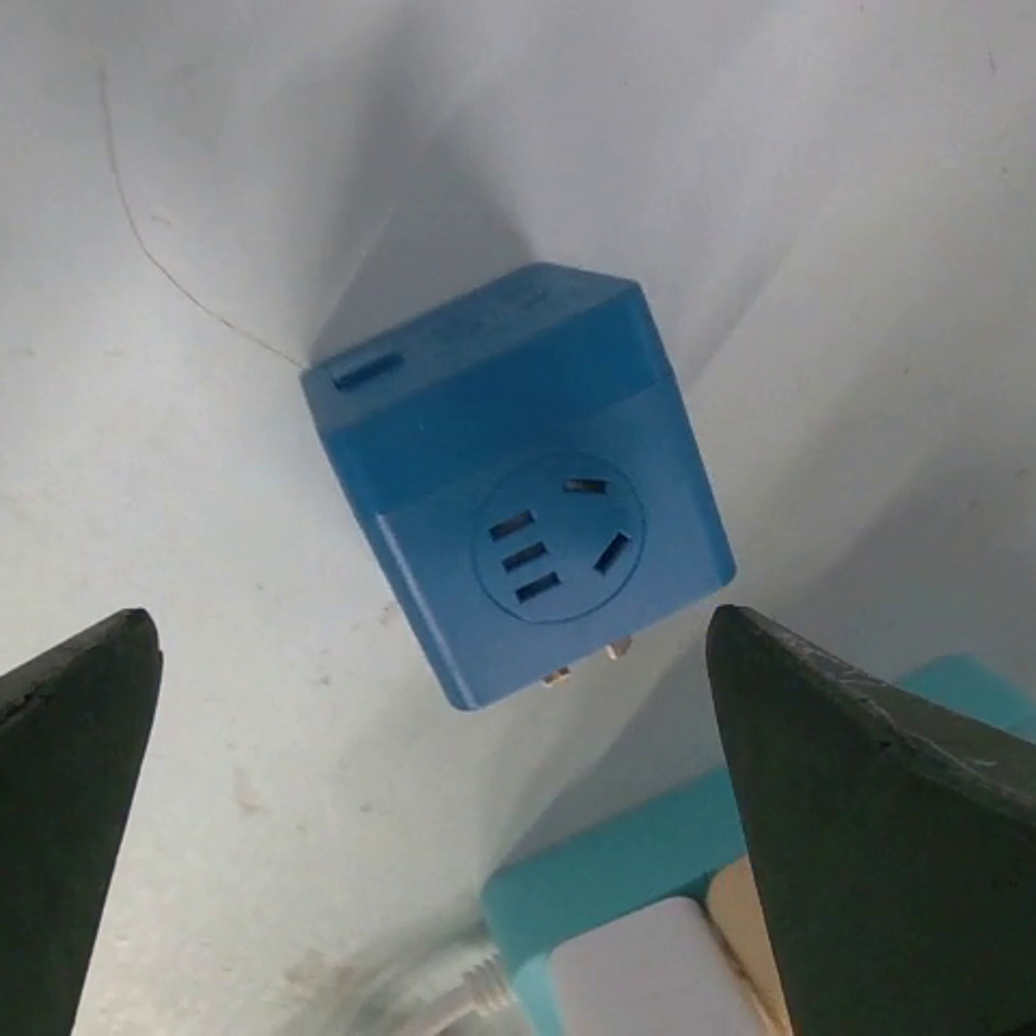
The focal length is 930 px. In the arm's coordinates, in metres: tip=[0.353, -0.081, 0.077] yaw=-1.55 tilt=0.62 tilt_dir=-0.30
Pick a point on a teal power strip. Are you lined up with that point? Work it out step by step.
Teal power strip: at (652, 853)
Spot straight below the gripper: (420, 608)
Error right in the picture ~ 0.070 m
Error up in the picture ~ -0.095 m
Picture right, in the arm's axes = (cos(yaw), sin(yaw)) = (cos(-1.55), sin(-1.55)) = (0.021, -1.000)
Picture up, in the arm's axes = (-sin(yaw), cos(yaw)) = (1.000, 0.021)
Move = error right * picture right + error up * picture up = 0.070 * (0.021, -1.000) + (-0.095) * (1.000, 0.021) = (-0.094, -0.072) m
New position = tip + move = (0.353, -0.081) + (-0.094, -0.072) = (0.259, -0.153) m
Length of the move = sqrt((-0.094)**2 + (-0.072)**2) = 0.118 m
Lined up (within 0.02 m)? 0.118 >= 0.02, so no
